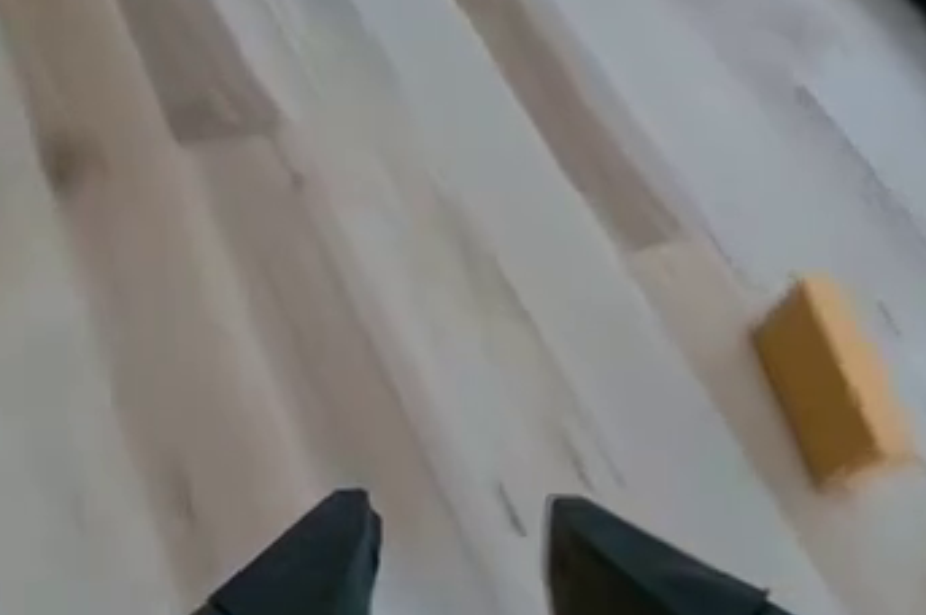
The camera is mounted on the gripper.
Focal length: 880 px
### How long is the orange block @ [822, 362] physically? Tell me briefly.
Best guess, 0.060m.

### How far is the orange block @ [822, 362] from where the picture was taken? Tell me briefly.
It's about 0.272m away.

